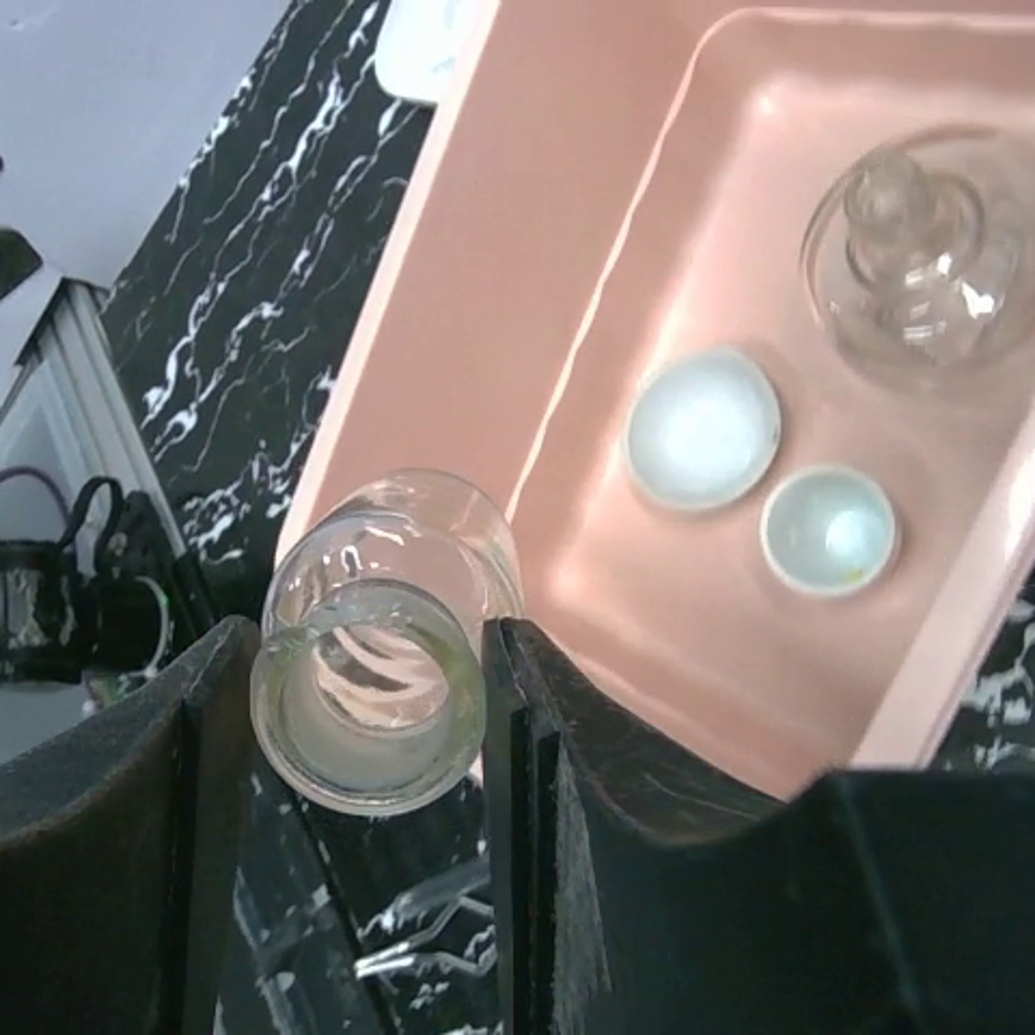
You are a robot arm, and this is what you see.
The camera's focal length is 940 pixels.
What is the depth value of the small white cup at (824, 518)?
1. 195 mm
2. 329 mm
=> 2.
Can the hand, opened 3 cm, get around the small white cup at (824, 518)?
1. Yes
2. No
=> 2.
